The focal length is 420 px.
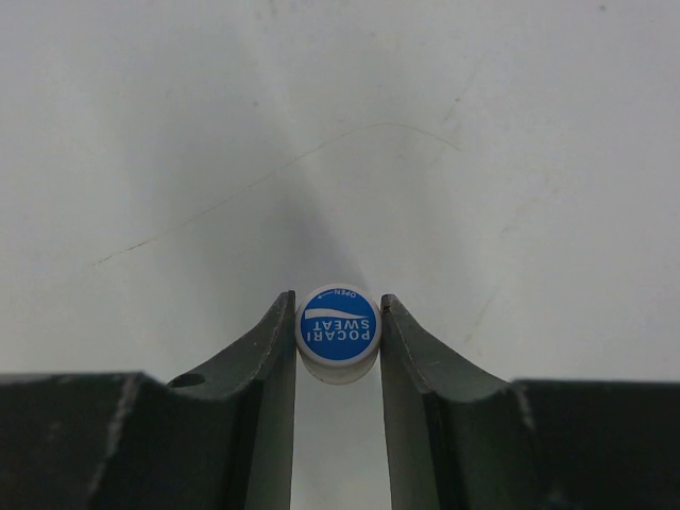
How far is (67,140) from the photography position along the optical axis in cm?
19.0

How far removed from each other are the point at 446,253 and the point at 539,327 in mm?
51

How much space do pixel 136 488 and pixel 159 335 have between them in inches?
6.11

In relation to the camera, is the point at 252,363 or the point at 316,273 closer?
the point at 252,363

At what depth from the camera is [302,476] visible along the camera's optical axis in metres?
0.178

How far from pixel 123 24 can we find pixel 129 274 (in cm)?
11.7

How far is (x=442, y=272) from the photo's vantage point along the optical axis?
7.13 inches

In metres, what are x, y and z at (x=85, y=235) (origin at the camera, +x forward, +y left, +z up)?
(0.187, 0.118, 0.010)

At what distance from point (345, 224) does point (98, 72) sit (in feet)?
0.447

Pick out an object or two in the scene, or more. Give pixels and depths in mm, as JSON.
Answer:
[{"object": "small round blue-topped plastic cap", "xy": [338, 332], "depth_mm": 127}, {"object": "counter", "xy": [425, 128], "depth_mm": 185}]

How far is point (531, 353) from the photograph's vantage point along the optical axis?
0.584 ft

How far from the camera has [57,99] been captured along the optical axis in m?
0.191

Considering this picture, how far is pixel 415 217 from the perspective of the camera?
0.183m

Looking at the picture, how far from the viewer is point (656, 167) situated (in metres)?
0.181

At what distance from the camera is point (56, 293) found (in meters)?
0.186

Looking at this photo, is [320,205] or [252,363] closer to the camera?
[252,363]

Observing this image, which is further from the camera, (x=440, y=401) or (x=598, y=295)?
(x=598, y=295)

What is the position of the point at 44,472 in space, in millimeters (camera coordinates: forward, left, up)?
(30, 22, -16)
